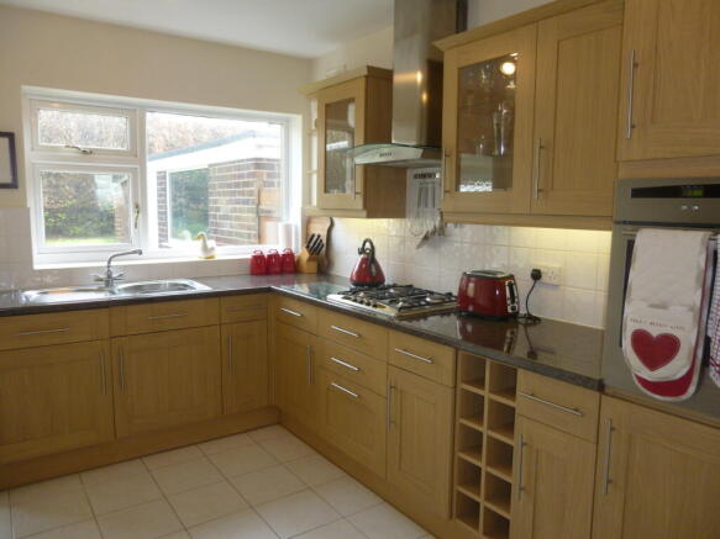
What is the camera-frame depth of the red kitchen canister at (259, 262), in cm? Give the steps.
Opposite edges: (257, 250), (257, 275)
True span across the line of sight ~ 18.2 cm
Span in pixels = 275 - 250 = 25 px
Focal length ~ 520 px
Distance = focal length * true span / span in pixels = 520 * 18.2 / 25 = 378.6 cm
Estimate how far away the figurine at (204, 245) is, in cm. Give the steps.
Opposite edges: (203, 232), (209, 259)
True span across the line of sight ~ 19.6 cm
Span in pixels = sqrt((209 - 203)**2 + (259 - 232)**2) = 28 px
Distance = focal length * true span / span in pixels = 520 * 19.6 / 28 = 364.0 cm
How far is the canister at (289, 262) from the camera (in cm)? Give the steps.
Opposite edges: (288, 248), (288, 273)
True span across the line of sight ~ 18.7 cm
Span in pixels = 273 - 248 = 25 px
Distance = focal length * true span / span in pixels = 520 * 18.7 / 25 = 389.0 cm
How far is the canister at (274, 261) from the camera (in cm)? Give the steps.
Opposite edges: (273, 249), (274, 274)
True span across the line of sight ~ 18.7 cm
Span in pixels = sqrt((274 - 273)**2 + (274 - 249)**2) = 25 px
Distance = focal length * true span / span in pixels = 520 * 18.7 / 25 = 389.0 cm
